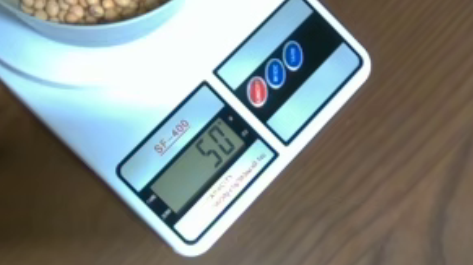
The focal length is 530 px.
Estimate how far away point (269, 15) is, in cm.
28.4
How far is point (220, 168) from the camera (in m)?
0.27
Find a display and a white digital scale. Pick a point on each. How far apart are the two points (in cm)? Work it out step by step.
Display: pixel (207, 158), depth: about 27.1 cm
White digital scale: pixel (189, 109), depth: about 27.2 cm
Gap across the image: about 2.7 cm
Depth gap = 27.2 - 27.1 = 0.1 cm
Straight-line distance = sqrt(gap across the image^2 + depth gap^2) = sqrt(2.7^2 + 0.1^2) = 2.7 cm
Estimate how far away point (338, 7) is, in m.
0.31
